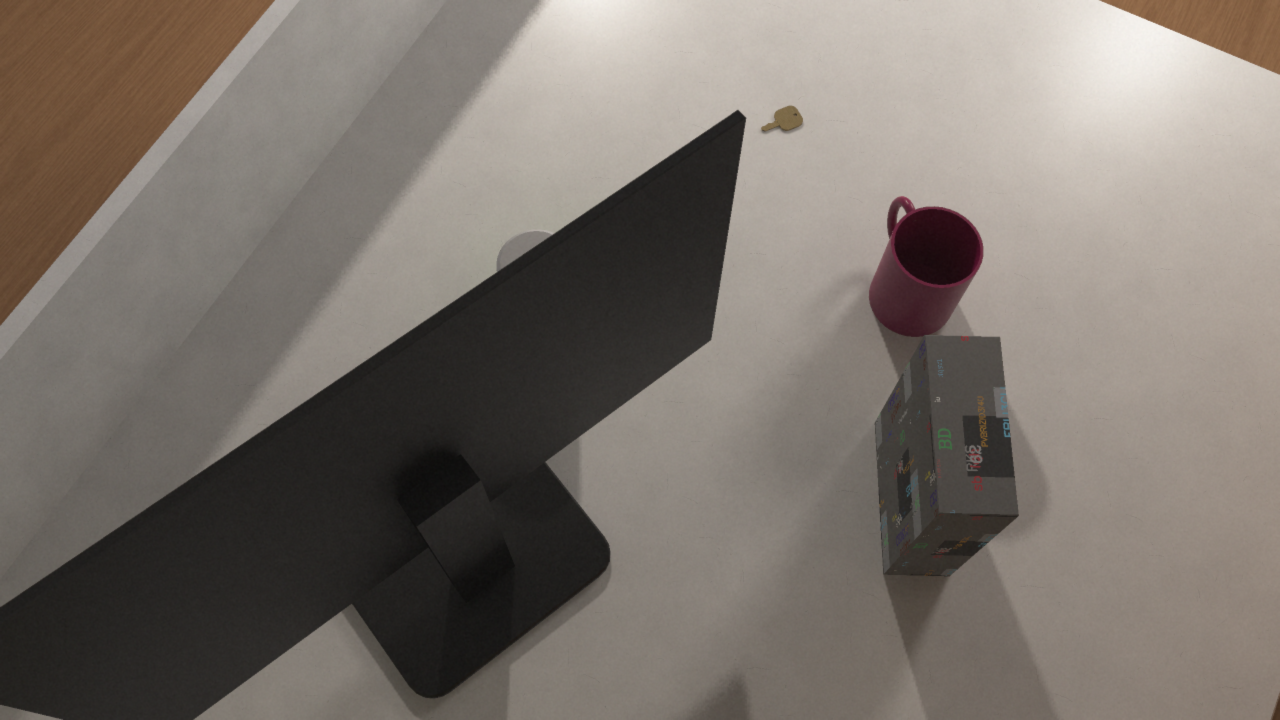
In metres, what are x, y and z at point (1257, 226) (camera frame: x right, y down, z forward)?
(0.656, -0.142, 1.239)

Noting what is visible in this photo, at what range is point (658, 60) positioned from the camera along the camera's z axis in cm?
131.7

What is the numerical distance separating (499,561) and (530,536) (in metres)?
0.065

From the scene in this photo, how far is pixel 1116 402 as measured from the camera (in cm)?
115.9

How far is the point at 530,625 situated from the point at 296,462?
1.420 feet

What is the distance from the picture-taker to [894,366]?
3.847 feet

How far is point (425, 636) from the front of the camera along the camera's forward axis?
105.5cm

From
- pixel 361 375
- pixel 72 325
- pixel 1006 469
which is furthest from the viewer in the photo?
pixel 72 325

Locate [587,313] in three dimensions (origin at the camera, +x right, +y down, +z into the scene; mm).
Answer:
(-36, -32, 797)

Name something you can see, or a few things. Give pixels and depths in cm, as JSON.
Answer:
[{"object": "box", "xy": [945, 457], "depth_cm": 91.2}, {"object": "mug", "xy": [928, 258], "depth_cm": 120.0}]

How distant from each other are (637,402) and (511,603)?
232 millimetres

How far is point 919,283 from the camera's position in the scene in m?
1.086

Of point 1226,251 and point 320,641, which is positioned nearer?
point 320,641

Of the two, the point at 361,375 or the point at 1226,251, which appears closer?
the point at 361,375

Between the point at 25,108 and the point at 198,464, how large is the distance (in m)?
1.277

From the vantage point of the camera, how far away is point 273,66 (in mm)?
1099

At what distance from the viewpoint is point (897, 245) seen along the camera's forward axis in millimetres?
1169

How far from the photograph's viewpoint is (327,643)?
3.483 ft
